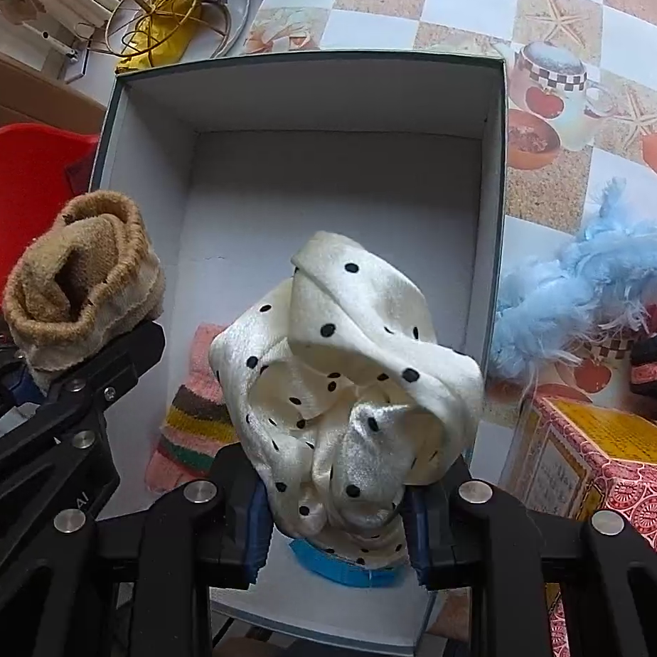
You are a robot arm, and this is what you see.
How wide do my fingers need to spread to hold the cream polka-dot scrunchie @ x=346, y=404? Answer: It measures about 5.3 centimetres.
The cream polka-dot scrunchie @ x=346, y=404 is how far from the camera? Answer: Estimated at 8.4 centimetres.
